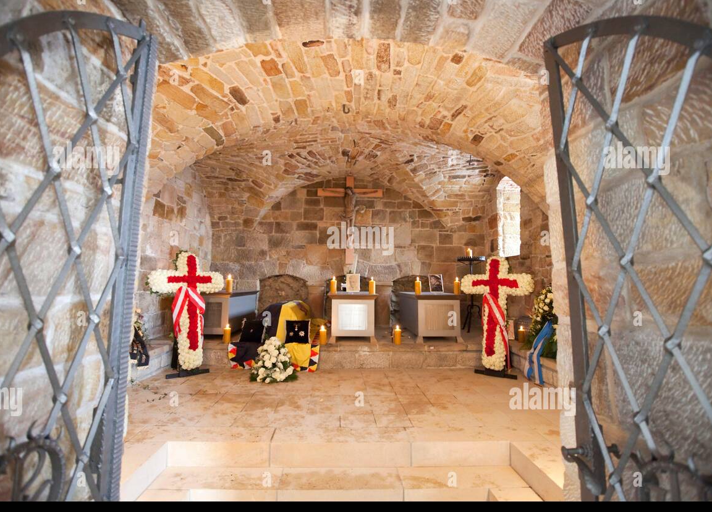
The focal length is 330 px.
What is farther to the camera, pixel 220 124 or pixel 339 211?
pixel 339 211

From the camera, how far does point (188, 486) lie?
222cm

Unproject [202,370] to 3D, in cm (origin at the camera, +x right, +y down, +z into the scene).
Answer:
(-206, 155, 443)

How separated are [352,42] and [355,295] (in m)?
3.37

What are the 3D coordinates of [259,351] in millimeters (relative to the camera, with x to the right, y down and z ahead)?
(-1259, 1268, 4329)

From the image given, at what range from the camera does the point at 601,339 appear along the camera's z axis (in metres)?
0.99

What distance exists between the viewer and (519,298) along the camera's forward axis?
5940mm

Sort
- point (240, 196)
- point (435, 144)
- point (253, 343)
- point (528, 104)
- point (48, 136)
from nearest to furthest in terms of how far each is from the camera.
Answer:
point (48, 136), point (528, 104), point (253, 343), point (435, 144), point (240, 196)

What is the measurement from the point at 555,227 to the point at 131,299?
168 cm

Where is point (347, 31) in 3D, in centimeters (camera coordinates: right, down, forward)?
(-3, -99, 150)

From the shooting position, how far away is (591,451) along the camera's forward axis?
1049 millimetres

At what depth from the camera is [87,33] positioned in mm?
1117

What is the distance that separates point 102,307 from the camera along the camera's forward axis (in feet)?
3.47

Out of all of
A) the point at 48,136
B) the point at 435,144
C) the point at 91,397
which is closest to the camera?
the point at 48,136

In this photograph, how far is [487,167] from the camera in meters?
6.59

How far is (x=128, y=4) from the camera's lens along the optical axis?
125 centimetres

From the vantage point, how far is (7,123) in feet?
2.92

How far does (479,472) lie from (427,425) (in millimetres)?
531

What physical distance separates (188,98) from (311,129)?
1813mm

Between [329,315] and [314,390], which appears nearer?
[314,390]

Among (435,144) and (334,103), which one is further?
(435,144)

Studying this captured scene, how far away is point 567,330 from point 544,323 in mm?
3602

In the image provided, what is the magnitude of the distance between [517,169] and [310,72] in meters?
2.96
